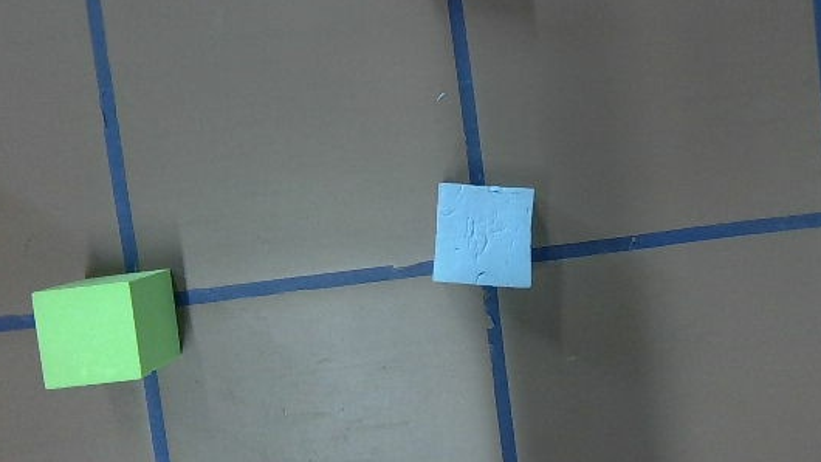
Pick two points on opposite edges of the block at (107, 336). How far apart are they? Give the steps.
Actual size ≈ 6.4 cm
Edge pixels: (100, 277), (113, 380)
Size in pixels = √((113 − 100)² + (380 − 277)²) = 104 px
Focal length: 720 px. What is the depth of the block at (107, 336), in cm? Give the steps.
Distance = focal length × actual size ÷ size in pixels = 720 × 6.4 ÷ 104 = 44.3 cm
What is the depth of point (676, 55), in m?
0.481
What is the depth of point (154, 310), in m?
0.462
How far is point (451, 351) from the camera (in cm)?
49.5
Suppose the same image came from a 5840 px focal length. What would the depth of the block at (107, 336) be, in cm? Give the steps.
Distance = focal length × actual size ÷ size in pixels = 5840 × 6.4 ÷ 104 = 359.4 cm
